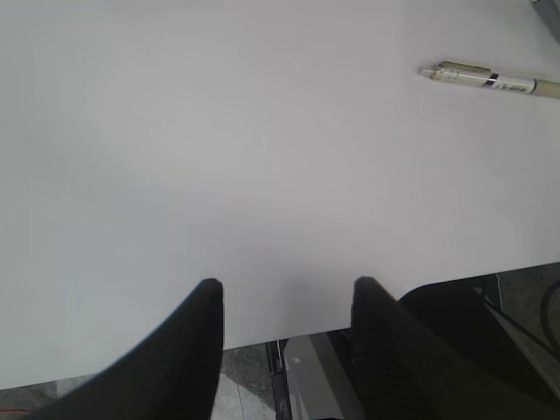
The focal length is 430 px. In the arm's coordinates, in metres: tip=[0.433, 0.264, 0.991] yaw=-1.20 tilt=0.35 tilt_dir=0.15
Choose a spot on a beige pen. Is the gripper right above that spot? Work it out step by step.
Beige pen: pixel (490, 80)
Spot straight below the gripper: (262, 226)
Error right in the picture ≈ 0.182 m
Error up in the picture ≈ 0.119 m
Picture right, in the arm's axes = (cos(yaw), sin(yaw)) = (cos(-1.20), sin(-1.20)) = (0.362, -0.932)
Picture up, in the arm's axes = (-sin(yaw), cos(yaw)) = (0.932, 0.362)
Move = error right · picture right + error up · picture up = 0.182 · (0.362, -0.932) + 0.119 · (0.932, 0.362) = (0.177, -0.127) m
New position = tip + move = (0.433, 0.264) + (0.177, -0.127) = (0.610, 0.137) m
Length of the move = √(0.177² + (-0.127)²) = 0.218 m
Lined up (within 0.02 m)? 0.218 ≥ 0.02, so no
